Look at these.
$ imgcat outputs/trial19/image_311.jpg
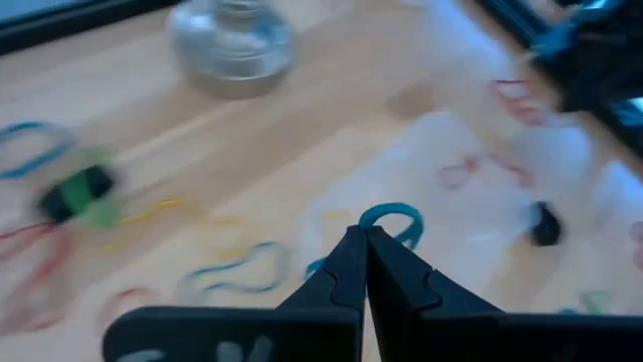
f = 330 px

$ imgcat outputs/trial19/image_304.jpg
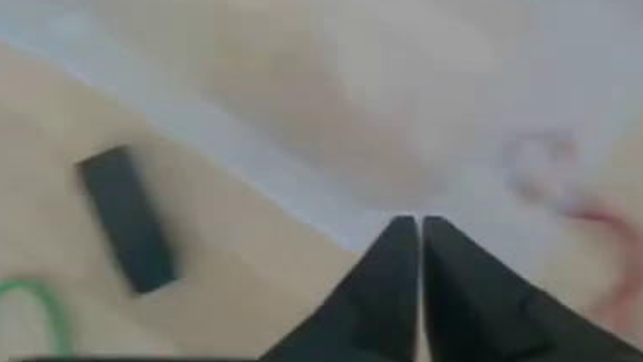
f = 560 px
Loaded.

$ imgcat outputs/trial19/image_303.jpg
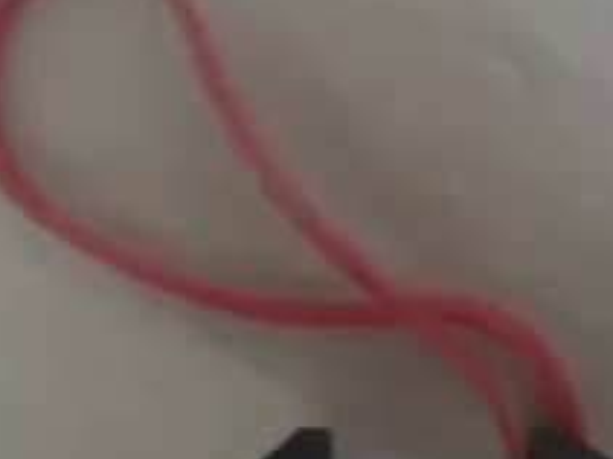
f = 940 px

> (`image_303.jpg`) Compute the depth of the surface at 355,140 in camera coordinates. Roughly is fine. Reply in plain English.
The image puts the surface at 355,140 at a depth of 4 in.
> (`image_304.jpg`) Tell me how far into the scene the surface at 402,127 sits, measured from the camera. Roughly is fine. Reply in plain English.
Along the camera's viewing axis, the surface at 402,127 is 10 in out.
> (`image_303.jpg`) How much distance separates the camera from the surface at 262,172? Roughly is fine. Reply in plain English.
From the look of it, the surface at 262,172 is 4 in from the camera.
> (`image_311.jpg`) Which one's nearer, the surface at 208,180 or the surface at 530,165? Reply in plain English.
Out of the surface at 208,180 and the surface at 530,165, closest to the camera is the surface at 208,180.
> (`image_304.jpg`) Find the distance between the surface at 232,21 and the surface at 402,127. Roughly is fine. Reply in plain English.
The real-world distance between the surface at 232,21 and the surface at 402,127 is approximately 3 in.
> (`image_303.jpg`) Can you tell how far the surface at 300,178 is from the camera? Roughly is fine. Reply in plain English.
In camera coordinates, the surface at 300,178 has a depth of 4 in.
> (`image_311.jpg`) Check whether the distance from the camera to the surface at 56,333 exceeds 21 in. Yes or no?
no
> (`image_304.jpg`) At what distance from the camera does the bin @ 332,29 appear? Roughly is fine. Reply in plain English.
The depth at the bin @ 332,29 is 9 in.
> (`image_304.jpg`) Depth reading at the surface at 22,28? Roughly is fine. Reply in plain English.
The surface at 22,28 sits 9 in from the camera.
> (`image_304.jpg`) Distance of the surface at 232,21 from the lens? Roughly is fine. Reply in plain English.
From the lens, the surface at 232,21 is about 9 in away.
